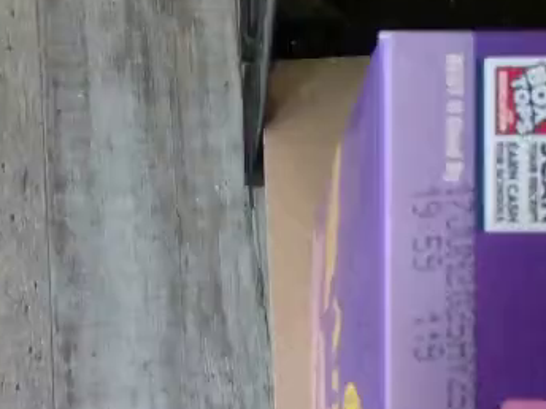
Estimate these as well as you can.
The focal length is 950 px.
What's the distance to the bottom shelf located at (300, 192) from the camera position? (Unit: cm) Answer: The bottom shelf located at (300, 192) lies at roughly 33.7 centimeters from the camera.
the depth at point (40, 83)? (Unit: cm) Answer: In camera coordinates, point (40, 83) has a depth of 41.4 centimeters.
Tell me how far into the scene point (97, 22) sits, measured from the camera. (Unit: cm) Answer: Seen from the camera, point (97, 22) lies at a depth of 42.0 centimeters.
Estimate depth: point (92, 363). (Unit: cm) Answer: As far as I can tell, point (92, 363) is 39.5 centimeters from the camera.
Checking: how far is point (135, 240) from my camera right now? (Unit: cm) Answer: Point (135, 240) has a depth from the camera of 40.5 centimeters.
What depth would a depth sensor at the camera report for point (16, 330)? (Unit: cm) Answer: The range from the camera to point (16, 330) is 39.5 centimeters.
